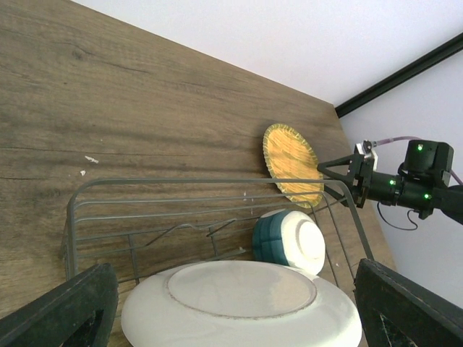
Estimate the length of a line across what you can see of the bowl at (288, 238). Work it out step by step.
Physical size ~ 10.2 cm
Opposite edges: (254, 230), (325, 247)
Apparent size = sqrt((325 - 254)**2 + (247 - 230)**2) = 73 px
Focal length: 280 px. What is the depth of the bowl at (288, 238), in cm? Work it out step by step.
Depth = focal length * physical size / apparent size = 280 * 10.2 / 73 = 39.1 cm
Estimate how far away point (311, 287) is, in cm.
24.8
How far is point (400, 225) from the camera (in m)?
0.788
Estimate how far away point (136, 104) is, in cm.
38.8
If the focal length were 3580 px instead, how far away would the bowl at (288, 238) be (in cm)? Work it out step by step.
Depth = focal length * physical size / apparent size = 3580 * 10.2 / 73 = 500.2 cm
